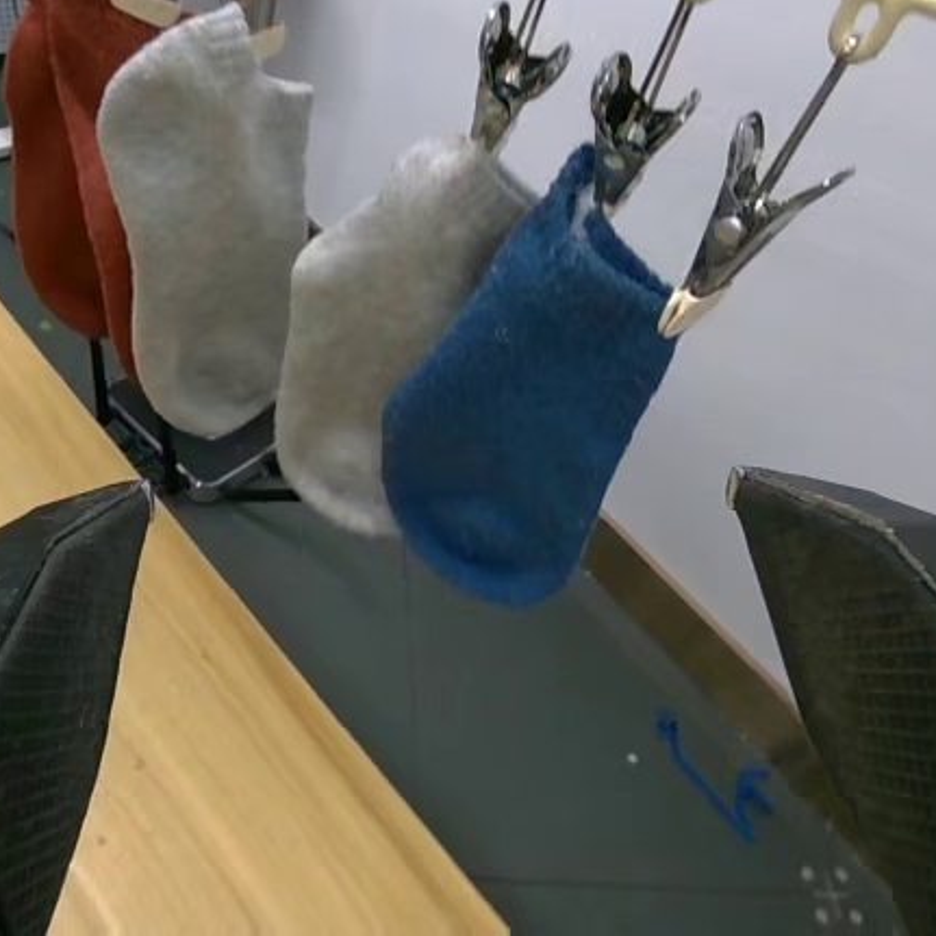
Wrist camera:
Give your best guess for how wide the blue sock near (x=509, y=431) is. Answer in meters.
0.077
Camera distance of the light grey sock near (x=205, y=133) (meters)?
0.316
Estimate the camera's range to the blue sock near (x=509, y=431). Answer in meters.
0.318
